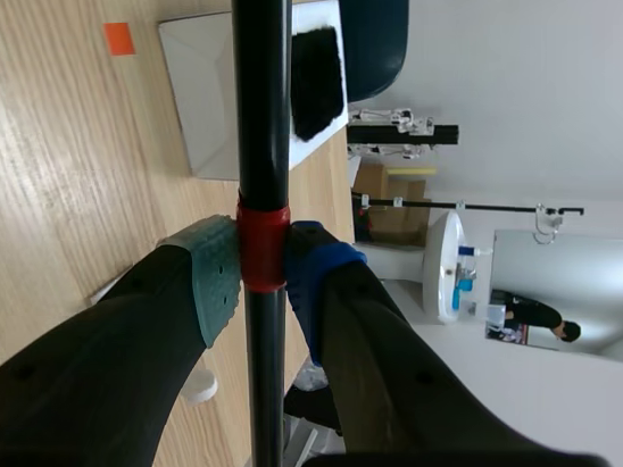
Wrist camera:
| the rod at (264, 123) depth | 4.0 inches |
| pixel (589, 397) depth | 91.7 inches |
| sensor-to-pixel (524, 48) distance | 63.6 inches |
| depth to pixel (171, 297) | 3.5 inches |
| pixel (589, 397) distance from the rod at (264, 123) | 110.3 inches |
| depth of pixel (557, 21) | 58.5 inches |
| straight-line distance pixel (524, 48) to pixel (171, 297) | 73.4 inches |
